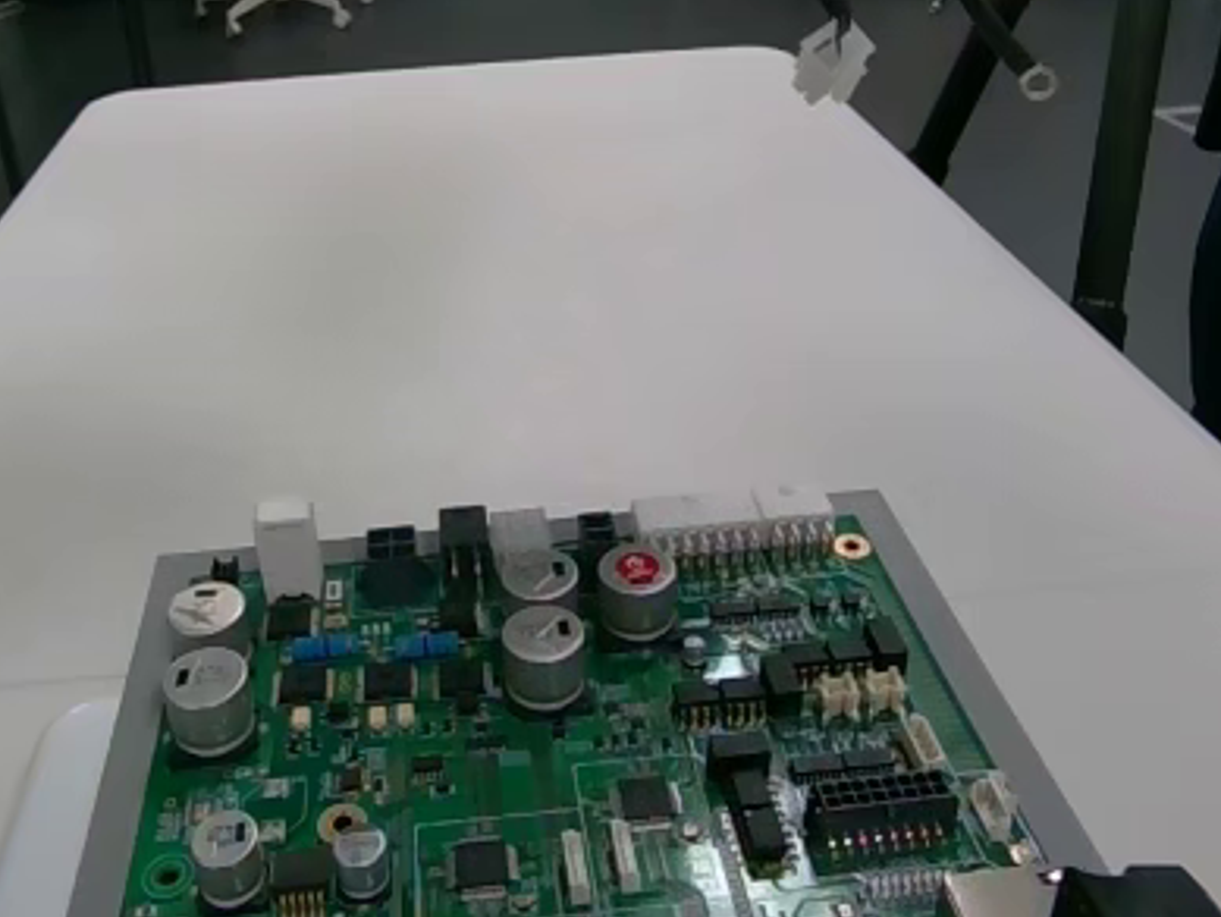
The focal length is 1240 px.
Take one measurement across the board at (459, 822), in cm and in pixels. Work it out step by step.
Real size ≈ 16.9 cm
Endpoints: (129, 860), (986, 763)
Apparent size = √((986 - 129)² + (860 - 763)²) = 862 px
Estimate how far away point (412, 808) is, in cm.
24.4
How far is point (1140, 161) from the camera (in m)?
1.016
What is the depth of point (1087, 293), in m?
1.040
